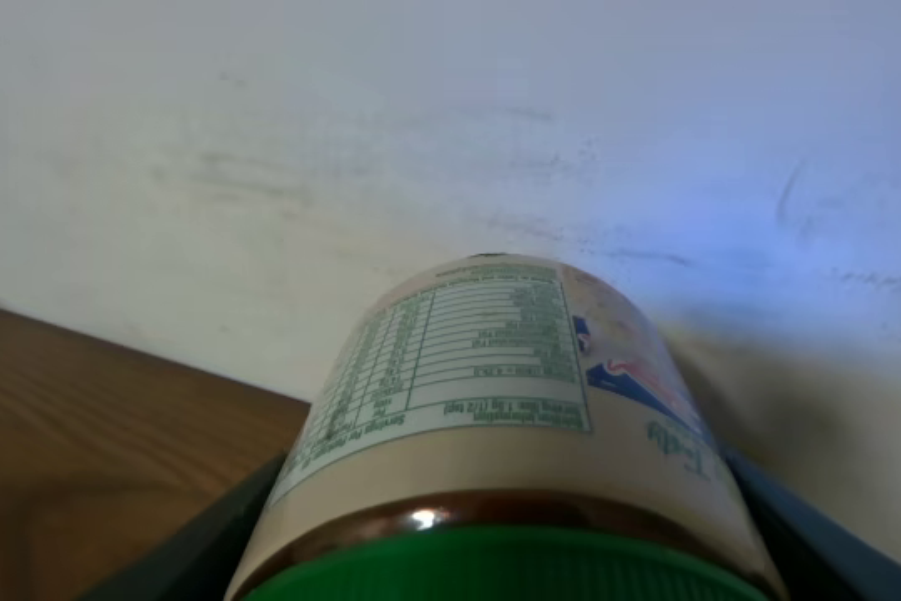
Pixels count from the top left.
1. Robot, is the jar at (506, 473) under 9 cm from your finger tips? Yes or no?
Yes.
